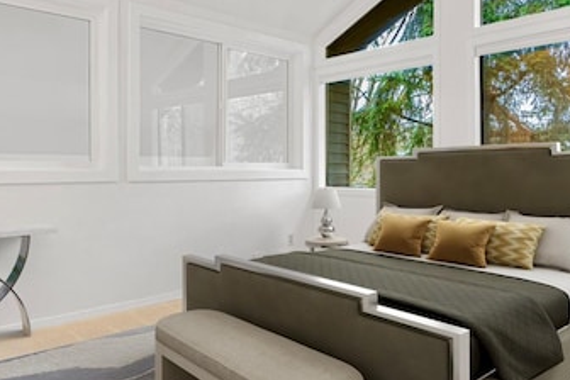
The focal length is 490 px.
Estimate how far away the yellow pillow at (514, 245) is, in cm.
304.9
